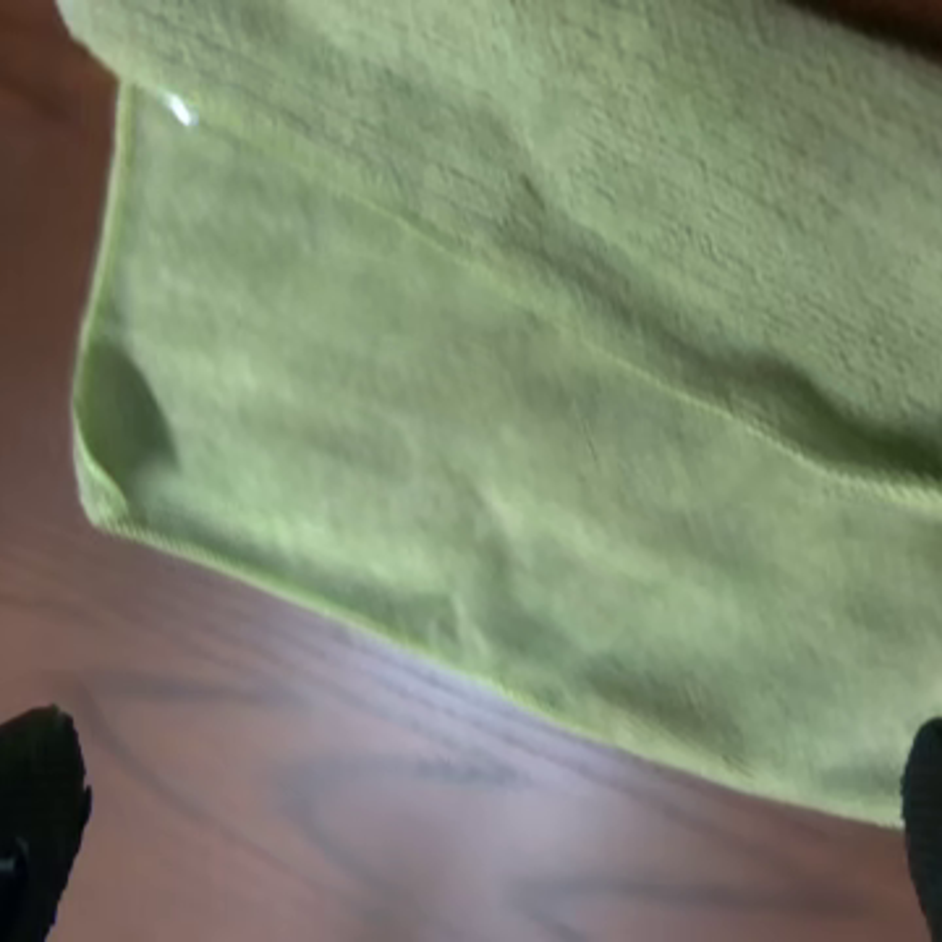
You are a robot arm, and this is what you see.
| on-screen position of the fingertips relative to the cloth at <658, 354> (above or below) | Below |
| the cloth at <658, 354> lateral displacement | Right: 1.8 inches |
